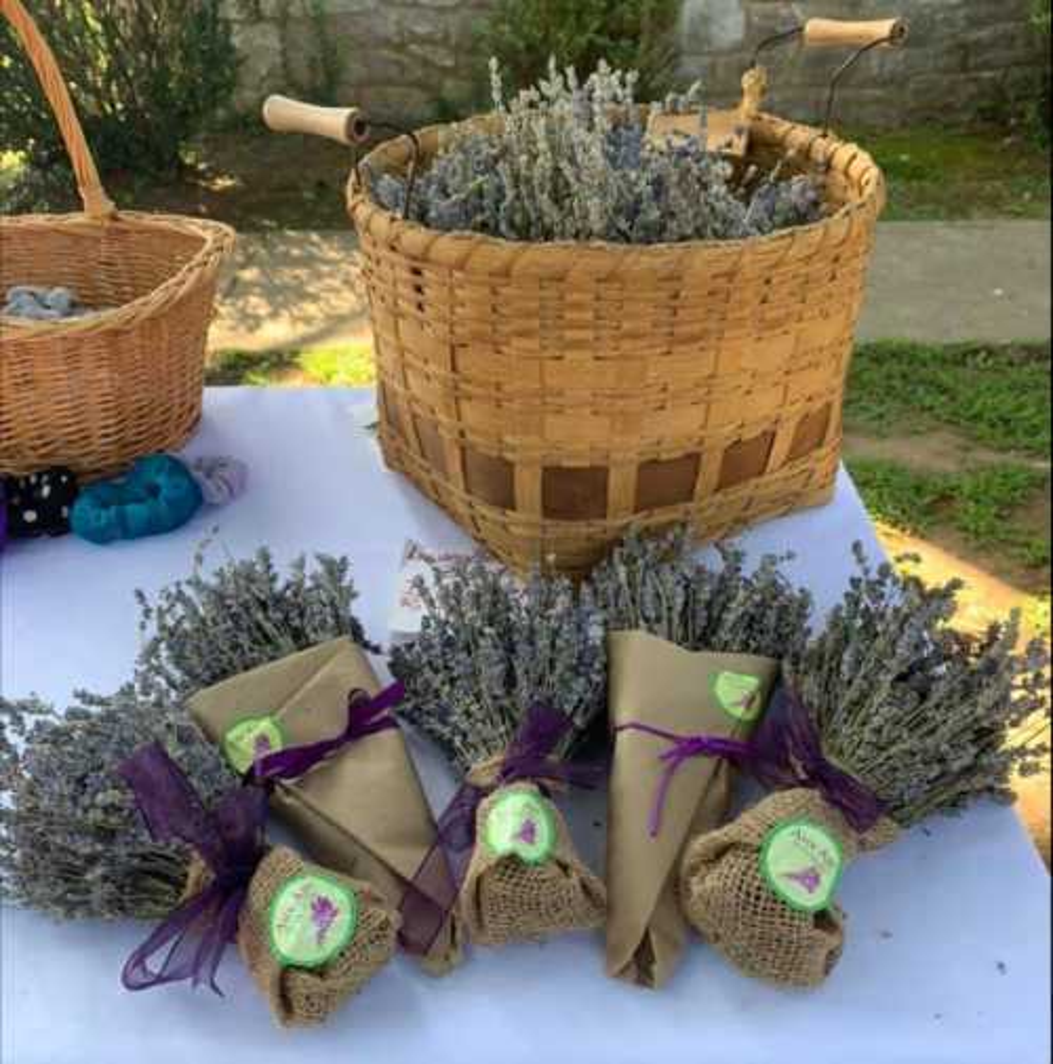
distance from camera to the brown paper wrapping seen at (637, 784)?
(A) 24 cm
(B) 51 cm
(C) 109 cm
C
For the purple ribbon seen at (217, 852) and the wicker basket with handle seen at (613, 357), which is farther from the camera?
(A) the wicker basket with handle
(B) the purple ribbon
A
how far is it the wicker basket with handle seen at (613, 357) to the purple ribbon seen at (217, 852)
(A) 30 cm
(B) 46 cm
B
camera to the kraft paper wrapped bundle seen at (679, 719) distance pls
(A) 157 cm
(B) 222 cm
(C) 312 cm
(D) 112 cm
D
